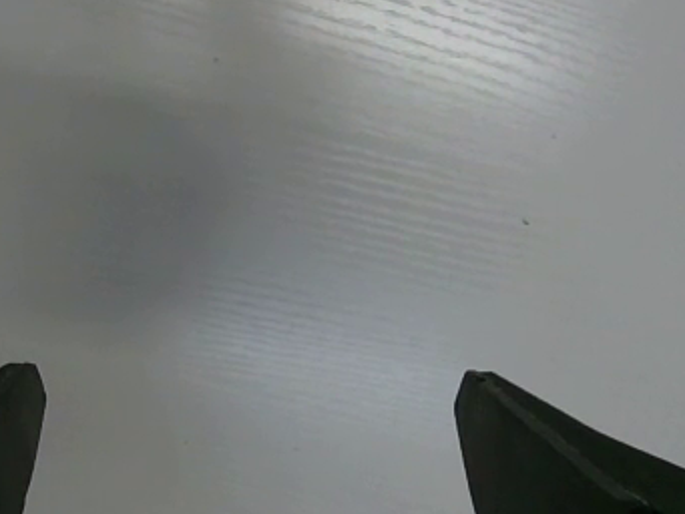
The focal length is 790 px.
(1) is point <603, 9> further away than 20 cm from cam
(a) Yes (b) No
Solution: a
